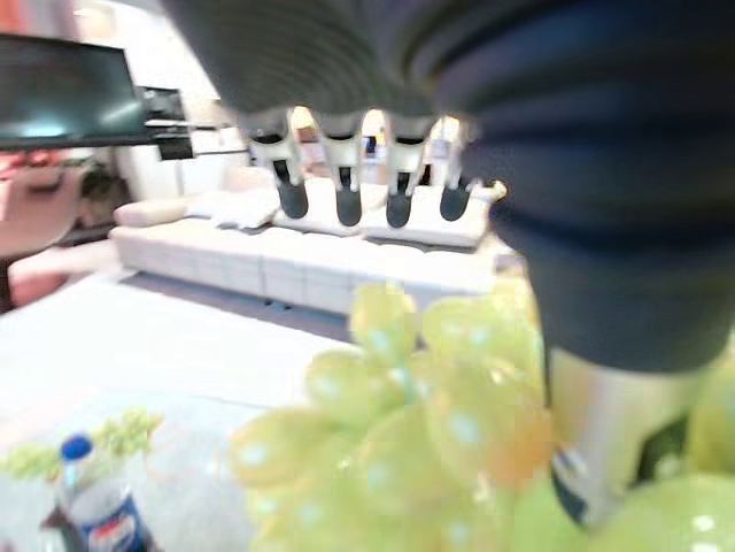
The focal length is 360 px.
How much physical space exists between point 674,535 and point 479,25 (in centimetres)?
8.9

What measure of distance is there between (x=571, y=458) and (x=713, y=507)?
25 millimetres

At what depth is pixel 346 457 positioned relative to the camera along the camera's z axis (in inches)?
3.78

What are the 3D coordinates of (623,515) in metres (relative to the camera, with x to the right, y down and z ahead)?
(0.050, 0.045, 0.072)

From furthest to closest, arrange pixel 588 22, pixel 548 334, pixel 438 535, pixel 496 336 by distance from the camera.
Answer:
pixel 496 336 → pixel 438 535 → pixel 548 334 → pixel 588 22

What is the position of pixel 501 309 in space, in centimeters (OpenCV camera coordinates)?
(4.3, 0.5, 12.5)

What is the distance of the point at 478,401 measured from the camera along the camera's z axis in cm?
9.2

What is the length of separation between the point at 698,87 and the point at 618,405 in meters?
0.059

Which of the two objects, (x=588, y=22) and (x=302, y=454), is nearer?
(x=588, y=22)

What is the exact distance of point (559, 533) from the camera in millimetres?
83

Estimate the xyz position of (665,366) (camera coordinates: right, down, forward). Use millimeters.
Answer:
(40, 10, 50)

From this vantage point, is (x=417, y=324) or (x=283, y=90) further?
(x=417, y=324)

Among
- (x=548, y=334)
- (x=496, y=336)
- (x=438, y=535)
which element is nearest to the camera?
(x=548, y=334)

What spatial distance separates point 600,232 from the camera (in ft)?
0.138

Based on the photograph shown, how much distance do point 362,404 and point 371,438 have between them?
0.015m

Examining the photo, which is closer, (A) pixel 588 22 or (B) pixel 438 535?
(A) pixel 588 22

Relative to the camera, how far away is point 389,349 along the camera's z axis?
0.390ft

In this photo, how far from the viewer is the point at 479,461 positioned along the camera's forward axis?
0.284 ft

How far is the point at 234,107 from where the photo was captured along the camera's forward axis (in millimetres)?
65

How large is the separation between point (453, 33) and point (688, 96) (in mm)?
31

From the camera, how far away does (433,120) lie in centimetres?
7.5

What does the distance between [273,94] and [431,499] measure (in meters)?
0.090

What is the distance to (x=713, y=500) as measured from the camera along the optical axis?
0.219 ft
